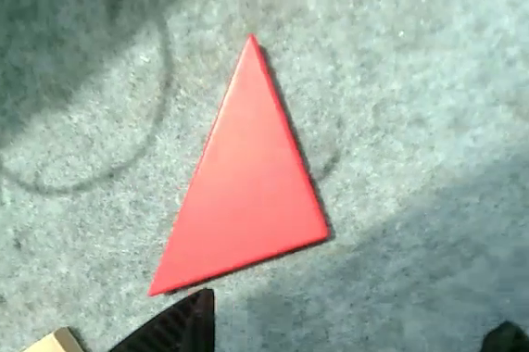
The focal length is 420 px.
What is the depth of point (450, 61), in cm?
13.1
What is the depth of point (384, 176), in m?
0.14
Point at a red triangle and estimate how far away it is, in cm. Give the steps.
Pixel: (249, 210)
Opposite edges: (198, 164), (320, 211)
Apparent size = √((320 - 198)² + (211 - 164)²) = 131 px
Physical size ≈ 4.3 cm
Distance = focal length × physical size / apparent size = 420 × 4.3 / 131 = 13.8 cm
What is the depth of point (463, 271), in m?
0.14
